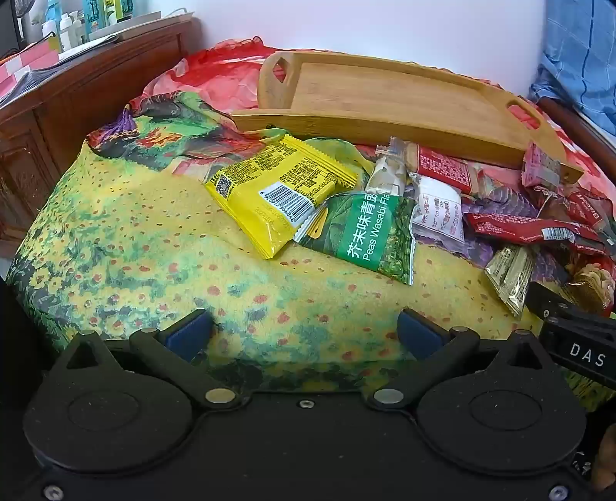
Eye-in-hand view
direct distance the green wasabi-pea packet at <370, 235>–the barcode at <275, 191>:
6 cm
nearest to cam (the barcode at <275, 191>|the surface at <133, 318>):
The surface at <133, 318>
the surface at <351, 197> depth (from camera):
16 cm
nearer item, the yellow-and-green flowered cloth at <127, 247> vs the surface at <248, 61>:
The yellow-and-green flowered cloth at <127, 247>
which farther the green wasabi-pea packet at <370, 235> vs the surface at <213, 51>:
The surface at <213, 51>
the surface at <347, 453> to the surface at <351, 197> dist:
13 cm
